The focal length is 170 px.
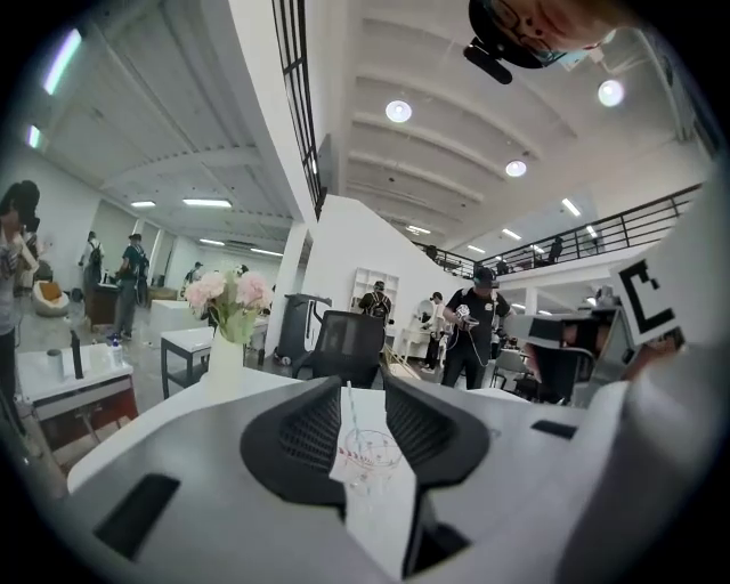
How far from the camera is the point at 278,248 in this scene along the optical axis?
5.437 m

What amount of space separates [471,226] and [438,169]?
11.248ft

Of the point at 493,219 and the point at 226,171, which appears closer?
the point at 226,171

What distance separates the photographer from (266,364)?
237.2 centimetres

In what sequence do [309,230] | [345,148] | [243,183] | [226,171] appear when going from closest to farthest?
[226,171] → [243,183] → [309,230] → [345,148]

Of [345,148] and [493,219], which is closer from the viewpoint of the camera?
[345,148]

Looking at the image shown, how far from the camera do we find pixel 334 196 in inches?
166.47

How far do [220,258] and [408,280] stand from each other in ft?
23.533

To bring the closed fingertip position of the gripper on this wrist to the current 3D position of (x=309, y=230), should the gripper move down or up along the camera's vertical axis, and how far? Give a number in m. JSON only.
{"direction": "up", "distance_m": 1.377}

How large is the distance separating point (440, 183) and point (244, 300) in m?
7.697

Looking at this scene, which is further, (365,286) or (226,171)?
(365,286)

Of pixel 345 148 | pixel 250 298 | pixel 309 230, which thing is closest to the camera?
pixel 250 298

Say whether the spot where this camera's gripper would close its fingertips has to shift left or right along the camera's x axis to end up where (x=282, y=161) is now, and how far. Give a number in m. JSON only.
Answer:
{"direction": "left", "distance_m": 0.940}

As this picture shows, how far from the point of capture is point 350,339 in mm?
1318

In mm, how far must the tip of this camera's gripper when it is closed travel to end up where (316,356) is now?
1246

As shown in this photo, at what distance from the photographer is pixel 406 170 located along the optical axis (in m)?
5.646

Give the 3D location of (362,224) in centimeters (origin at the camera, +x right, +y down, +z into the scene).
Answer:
(-4.1, -171.2, 419.8)

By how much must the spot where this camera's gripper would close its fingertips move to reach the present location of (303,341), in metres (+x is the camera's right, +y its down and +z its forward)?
(-0.917, 0.708, 2.388)

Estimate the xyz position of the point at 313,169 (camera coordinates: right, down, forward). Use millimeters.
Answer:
(-1066, -2582, 3121)

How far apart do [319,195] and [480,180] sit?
6.138m

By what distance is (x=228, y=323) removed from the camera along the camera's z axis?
291 millimetres

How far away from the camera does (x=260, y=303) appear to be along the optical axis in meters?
0.344

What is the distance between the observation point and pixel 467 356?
149.8 centimetres

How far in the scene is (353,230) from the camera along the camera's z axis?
415.0 centimetres

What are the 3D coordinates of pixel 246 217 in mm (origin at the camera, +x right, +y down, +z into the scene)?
(-2795, -1786, 3494)

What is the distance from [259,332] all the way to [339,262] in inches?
90.29

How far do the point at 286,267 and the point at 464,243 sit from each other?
28.666 ft
